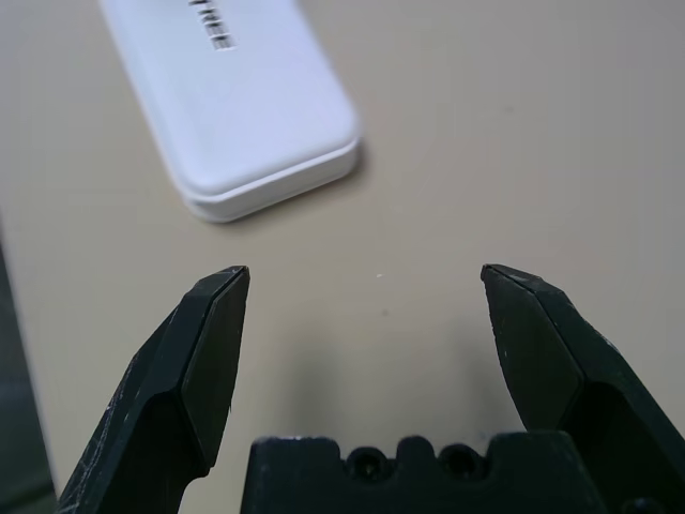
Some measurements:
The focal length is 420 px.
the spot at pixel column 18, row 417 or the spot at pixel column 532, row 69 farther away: spot at pixel column 532, row 69
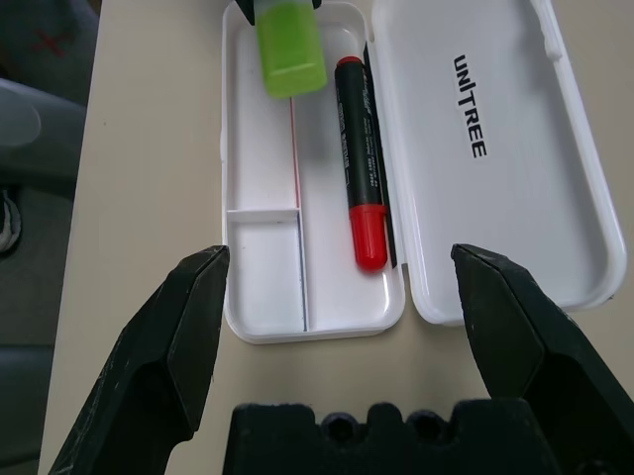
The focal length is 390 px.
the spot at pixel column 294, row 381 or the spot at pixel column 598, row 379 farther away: spot at pixel column 294, row 381
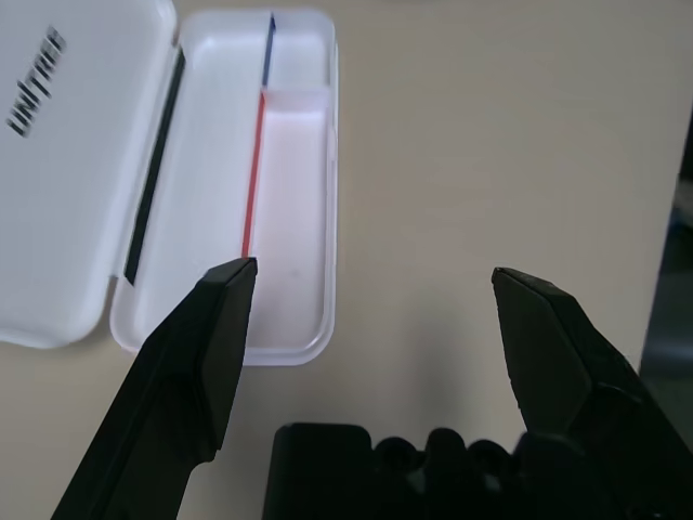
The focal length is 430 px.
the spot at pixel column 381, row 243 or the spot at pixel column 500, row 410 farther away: spot at pixel column 381, row 243
